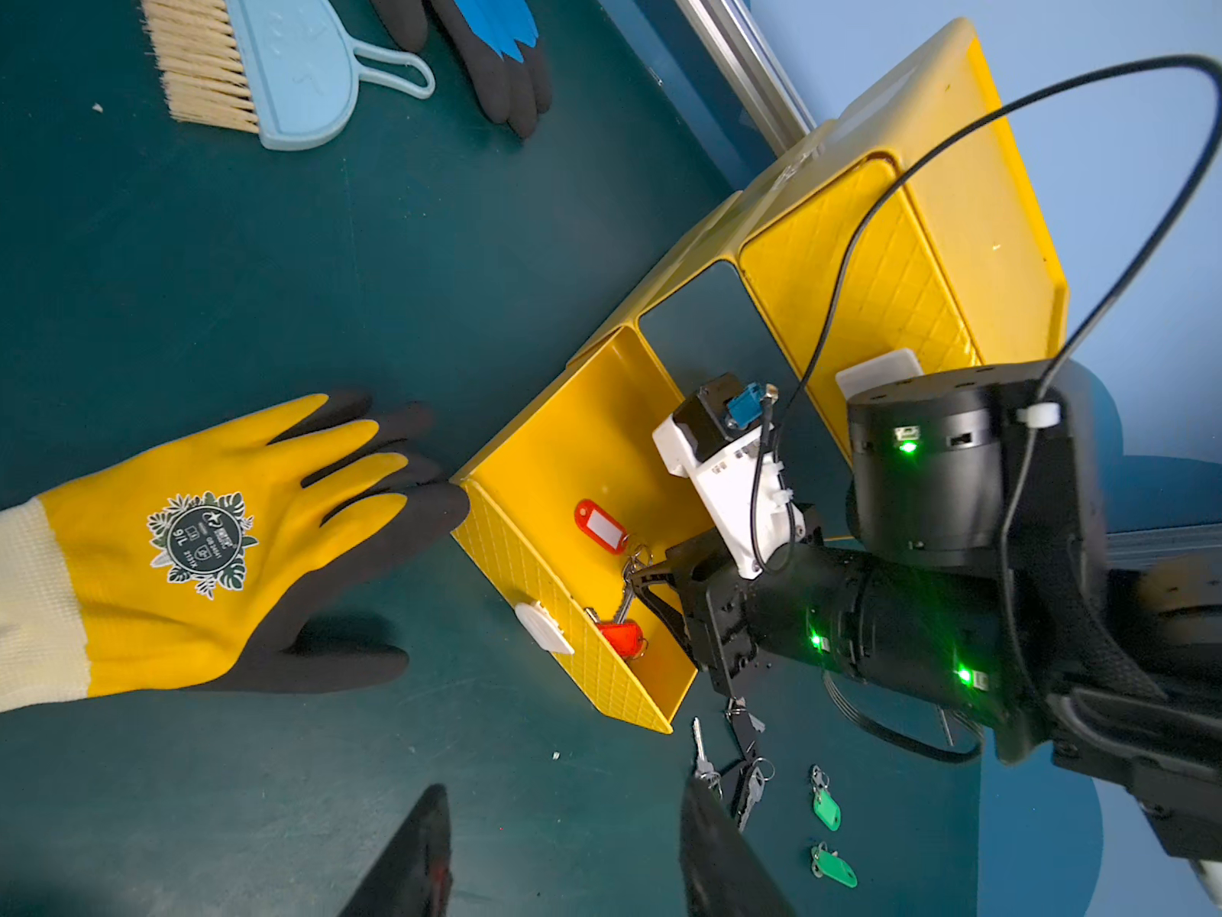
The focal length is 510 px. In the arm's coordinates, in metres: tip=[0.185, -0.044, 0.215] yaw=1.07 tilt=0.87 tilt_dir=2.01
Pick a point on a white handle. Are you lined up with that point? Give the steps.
White handle: pixel (386, 55)
Where the gripper would land, going straight down: (346, 670)
Gap right in the image ≈ -0.001 m
Gap up in the image ≈ 0.341 m
Image right, in the arm's axes = (cos(yaw), sin(yaw)) = (cos(1.07), sin(1.07)) = (0.480, 0.877)
Image up, in the arm's axes = (-sin(yaw), cos(yaw)) = (-0.877, 0.480)
Move = gap right × image right + gap up × image up = -0.001 × (0.480, 0.877) + 0.341 × (-0.877, 0.480) = (-0.300, 0.163) m
Target = tip + move = (0.185, -0.044) + (-0.300, 0.163) = (-0.115, 0.119) m
Length of the move = √((-0.300)² + 0.163²) = 0.341 m
Lined up (within 0.02 m)? 0.341 ≥ 0.02, so no
